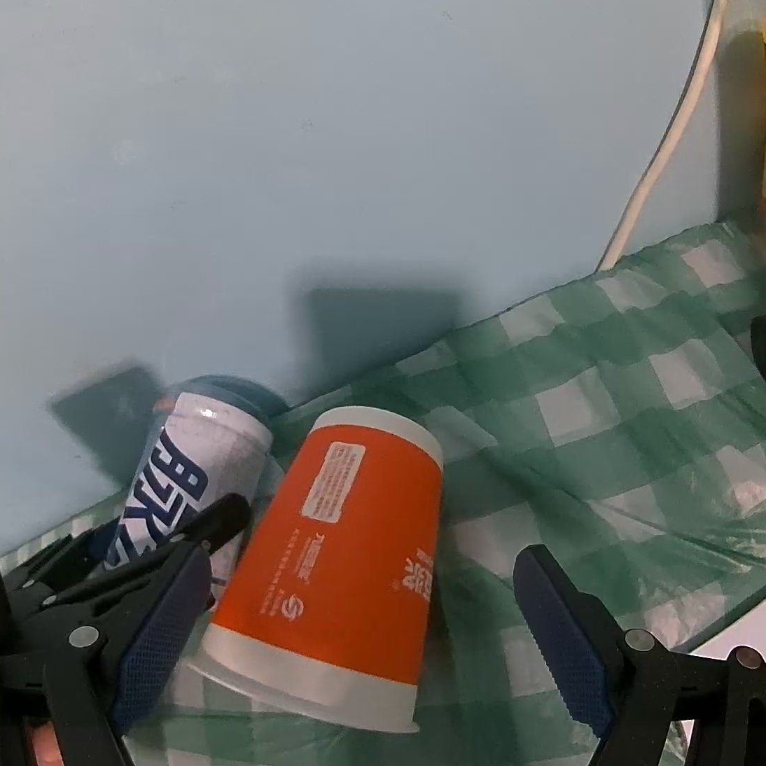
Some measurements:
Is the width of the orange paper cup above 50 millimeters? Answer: yes
